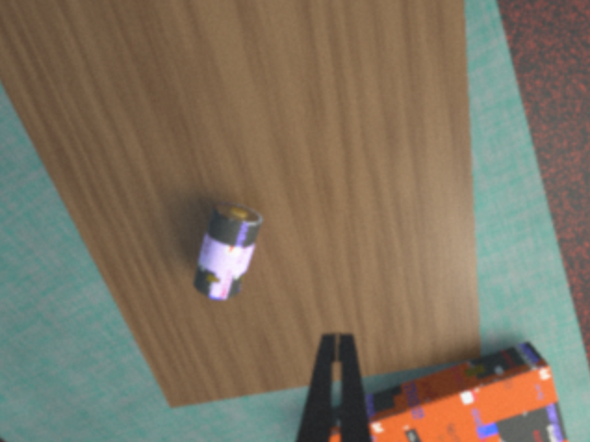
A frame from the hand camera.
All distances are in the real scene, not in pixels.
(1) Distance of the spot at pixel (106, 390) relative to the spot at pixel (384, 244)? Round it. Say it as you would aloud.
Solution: Twenty-nine centimetres.
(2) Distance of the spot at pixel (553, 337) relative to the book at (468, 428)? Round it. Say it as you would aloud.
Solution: Eleven centimetres.
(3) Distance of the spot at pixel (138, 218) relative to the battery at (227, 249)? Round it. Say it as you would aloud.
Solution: Eight centimetres.
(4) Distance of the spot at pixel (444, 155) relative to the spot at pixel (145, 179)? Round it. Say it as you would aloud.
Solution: Twenty-one centimetres.
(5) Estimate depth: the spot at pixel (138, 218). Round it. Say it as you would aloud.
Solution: Twenty-six centimetres.
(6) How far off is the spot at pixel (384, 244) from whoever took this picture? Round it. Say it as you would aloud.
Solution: Twenty-four centimetres.
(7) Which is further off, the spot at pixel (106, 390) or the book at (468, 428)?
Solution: The spot at pixel (106, 390).
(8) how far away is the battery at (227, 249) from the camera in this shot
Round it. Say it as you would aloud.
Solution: Twenty-three centimetres.
